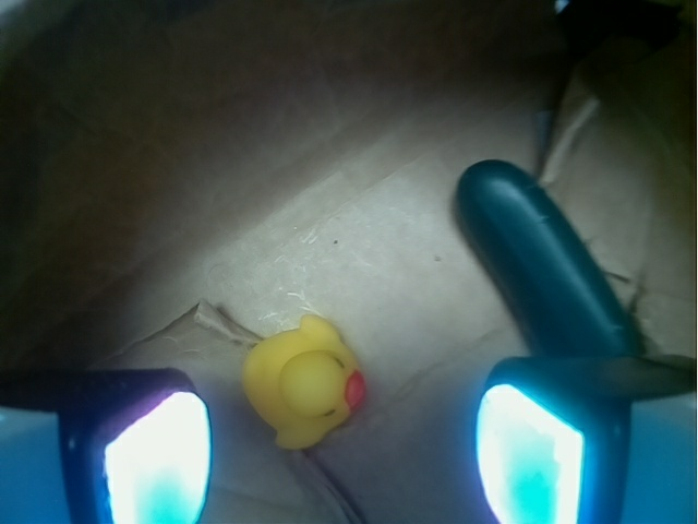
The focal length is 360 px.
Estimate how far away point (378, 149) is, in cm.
12.1
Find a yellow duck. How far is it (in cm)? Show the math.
Position in the image: (305, 381)
Opposite edges: (274, 335), (333, 428)
Span in pixels = sqrt((333 - 274)^2 + (428 - 335)^2) = 110 px
Actual span ≈ 3.3 cm
Distance from the camera = focal length * actual span / span in pixels = 360 * 3.3 / 110 = 10.8 cm
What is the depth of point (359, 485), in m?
0.110
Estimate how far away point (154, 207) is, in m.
0.110
